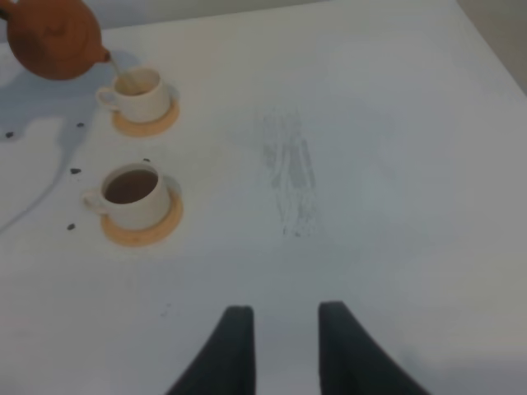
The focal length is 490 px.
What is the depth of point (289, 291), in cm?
38.0
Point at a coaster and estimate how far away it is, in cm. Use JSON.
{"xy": [121, 236], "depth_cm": 42.4}
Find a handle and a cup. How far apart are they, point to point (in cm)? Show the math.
Handle: pixel (90, 199), depth: about 42.9 cm
Cup: pixel (132, 195), depth: about 42.4 cm
Gap in the image plane: about 3.7 cm
Depth gap = 42.9 - 42.4 = 0.5 cm
Straight-line distance = sqrt(gap in the image plane^2 + depth gap^2) = sqrt(3.7^2 + 0.5^2) = 3.7 cm
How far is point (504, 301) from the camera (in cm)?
36.0
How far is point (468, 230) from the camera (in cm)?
40.4
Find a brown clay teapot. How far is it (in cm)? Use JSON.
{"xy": [53, 34], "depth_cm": 40.6}
